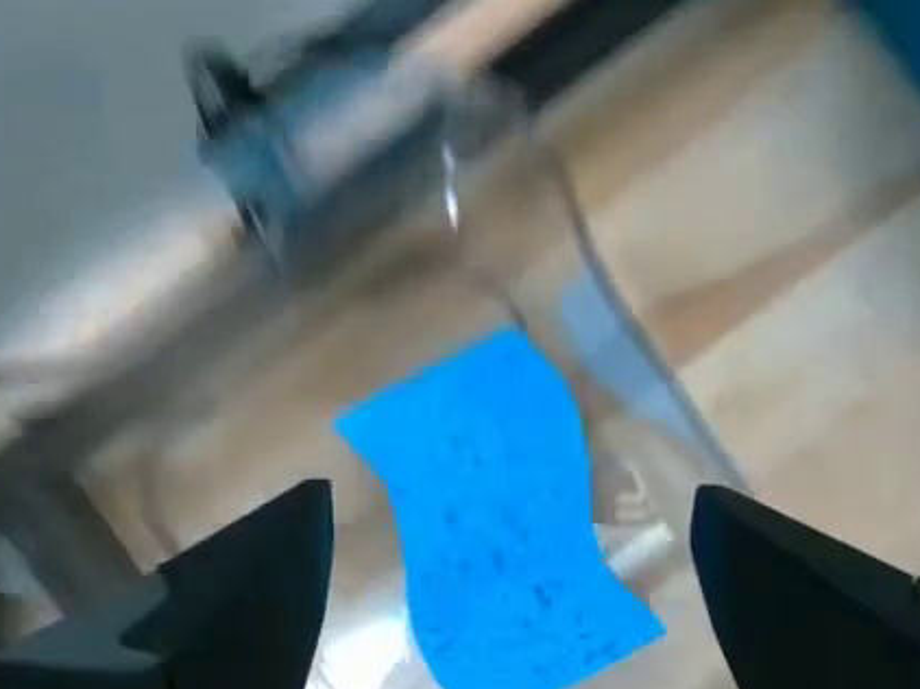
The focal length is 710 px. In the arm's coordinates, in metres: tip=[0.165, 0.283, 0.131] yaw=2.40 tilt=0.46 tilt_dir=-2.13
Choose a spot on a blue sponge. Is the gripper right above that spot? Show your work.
Blue sponge: pixel (502, 535)
Where the gripper would land: (529, 499)
Error right in the picture ≈ -0.008 m
Error up in the picture ≈ -0.010 m
Picture right, in the arm's axes = (cos(yaw), sin(yaw)) = (cos(2.40), sin(2.40)) = (-0.737, 0.675)
Picture up, in the arm's axes = (-sin(yaw), cos(yaw)) = (-0.675, -0.737)
Move = error right * picture right + error up * picture up = -0.008 * (-0.737, 0.675) + (-0.010) * (-0.675, -0.737) = (0.013, 0.002) m
New position = tip + move = (0.165, 0.283) + (0.013, 0.002) = (0.178, 0.285) m
Length of the move = sqrt(0.013^2 + 0.002^2) = 0.013 m
Lined up (within 0.02 m)? 0.013 < 0.02, so yes
